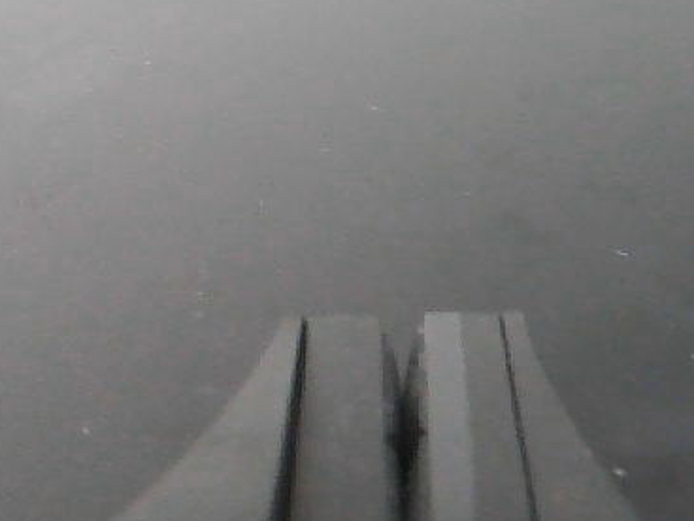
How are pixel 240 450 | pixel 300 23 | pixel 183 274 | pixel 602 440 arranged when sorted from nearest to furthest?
pixel 240 450 → pixel 602 440 → pixel 183 274 → pixel 300 23

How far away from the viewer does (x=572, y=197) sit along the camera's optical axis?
0.972ft

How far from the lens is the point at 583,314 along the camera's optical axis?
0.860 feet

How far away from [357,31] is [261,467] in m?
0.343

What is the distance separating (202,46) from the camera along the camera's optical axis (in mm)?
436

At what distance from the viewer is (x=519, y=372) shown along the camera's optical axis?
0.334 ft

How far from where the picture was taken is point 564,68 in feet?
1.135

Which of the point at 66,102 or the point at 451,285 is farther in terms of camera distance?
the point at 66,102

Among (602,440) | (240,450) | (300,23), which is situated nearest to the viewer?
(240,450)

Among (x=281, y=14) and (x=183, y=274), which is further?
(x=281, y=14)

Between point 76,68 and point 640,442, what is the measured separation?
0.331 metres

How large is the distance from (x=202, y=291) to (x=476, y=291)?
0.303 feet

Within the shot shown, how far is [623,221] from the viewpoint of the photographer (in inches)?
11.13

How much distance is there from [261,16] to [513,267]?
22.0 cm

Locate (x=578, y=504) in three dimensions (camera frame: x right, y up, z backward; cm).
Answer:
(2.0, -2.1, -8.3)

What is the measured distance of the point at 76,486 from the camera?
27.0 centimetres

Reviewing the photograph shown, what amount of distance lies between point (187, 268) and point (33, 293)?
0.186 feet

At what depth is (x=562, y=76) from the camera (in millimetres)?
344

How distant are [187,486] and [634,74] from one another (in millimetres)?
288

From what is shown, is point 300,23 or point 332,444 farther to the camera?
point 300,23

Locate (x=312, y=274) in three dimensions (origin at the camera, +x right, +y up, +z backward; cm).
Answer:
(-1.1, -0.4, -30.4)

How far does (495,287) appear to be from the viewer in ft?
0.914

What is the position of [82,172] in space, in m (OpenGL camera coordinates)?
(-0.107, 0.036, -0.385)
